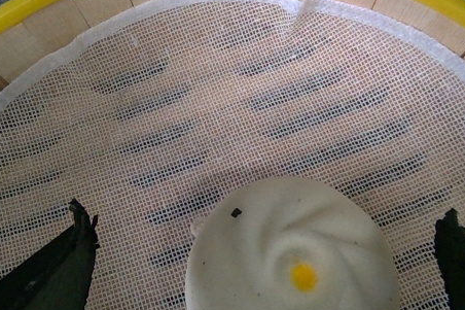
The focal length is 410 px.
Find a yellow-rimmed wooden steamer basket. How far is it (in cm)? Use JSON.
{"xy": [30, 8], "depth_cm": 12.2}
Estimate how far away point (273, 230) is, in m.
0.10
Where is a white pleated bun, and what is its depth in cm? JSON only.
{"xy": [292, 296], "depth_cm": 9.0}
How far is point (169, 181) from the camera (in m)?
0.14
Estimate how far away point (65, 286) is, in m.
0.08
